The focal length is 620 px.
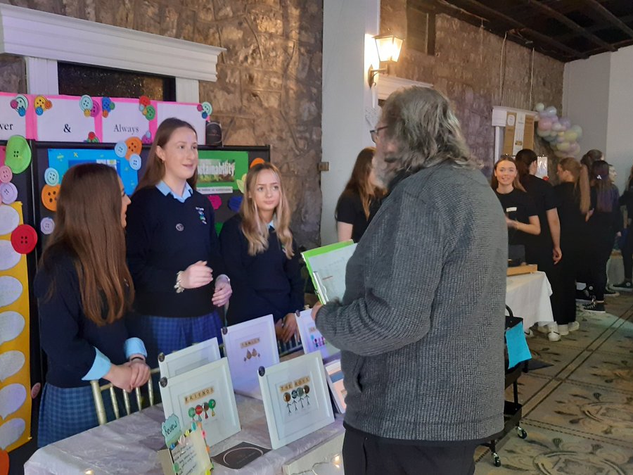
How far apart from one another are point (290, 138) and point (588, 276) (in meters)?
3.64

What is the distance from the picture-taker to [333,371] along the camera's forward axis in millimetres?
1899

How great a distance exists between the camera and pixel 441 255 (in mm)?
1242

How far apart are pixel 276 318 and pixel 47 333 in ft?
3.78

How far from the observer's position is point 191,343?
98.0 inches

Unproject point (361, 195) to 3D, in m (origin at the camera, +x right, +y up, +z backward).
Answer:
(0.25, 0.23, -3.45)

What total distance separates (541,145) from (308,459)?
9298 mm

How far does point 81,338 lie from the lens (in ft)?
6.07

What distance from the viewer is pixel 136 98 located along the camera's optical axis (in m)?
3.24

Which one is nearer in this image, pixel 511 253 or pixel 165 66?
pixel 165 66

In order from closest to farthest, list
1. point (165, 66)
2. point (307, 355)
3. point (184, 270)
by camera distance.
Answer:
point (307, 355) < point (184, 270) < point (165, 66)

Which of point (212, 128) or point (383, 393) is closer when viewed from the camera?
point (383, 393)

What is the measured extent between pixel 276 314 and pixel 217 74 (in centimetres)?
207

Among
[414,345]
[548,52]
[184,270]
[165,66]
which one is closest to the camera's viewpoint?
[414,345]

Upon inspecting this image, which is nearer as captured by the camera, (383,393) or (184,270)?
(383,393)

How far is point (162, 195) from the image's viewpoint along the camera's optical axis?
2402 mm

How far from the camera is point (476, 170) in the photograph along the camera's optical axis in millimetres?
1353

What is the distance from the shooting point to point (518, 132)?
8680mm

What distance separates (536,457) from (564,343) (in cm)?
238

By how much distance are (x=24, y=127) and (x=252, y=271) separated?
121 cm

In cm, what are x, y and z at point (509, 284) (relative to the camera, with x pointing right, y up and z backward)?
(123, -30, -405)

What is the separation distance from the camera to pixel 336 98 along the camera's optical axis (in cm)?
517

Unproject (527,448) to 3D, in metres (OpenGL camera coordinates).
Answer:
(1.10, -1.11, -3.31)
